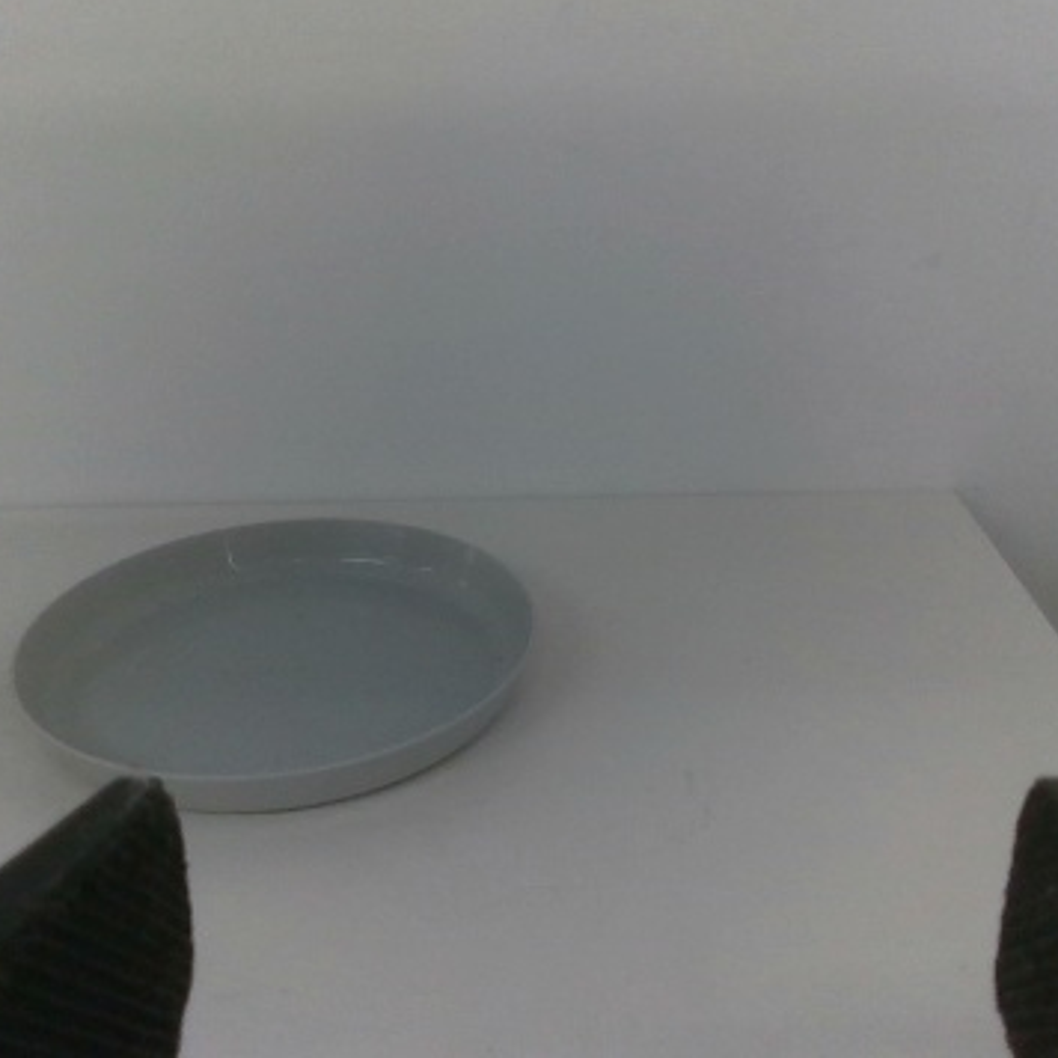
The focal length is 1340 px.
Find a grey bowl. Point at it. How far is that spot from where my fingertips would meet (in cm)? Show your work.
Where the fingertips would meet: at (589, 892), depth ≈ 11.9 cm
Grey bowl: at (283, 658), depth ≈ 51.2 cm
Forward = object depth - fingertip depth = 51.2 - 11.9 = 39.3 cm
Right of the fingertips ≈ -9.2 cm
Down from the fingertips ≈ 1.7 cm
Total distance = √(forward² + right² + down²) = √(39.3² + (-9.2)² + 1.7²) = 40.4 cm
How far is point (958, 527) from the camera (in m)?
0.621
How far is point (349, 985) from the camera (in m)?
0.358
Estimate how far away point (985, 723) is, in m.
0.471
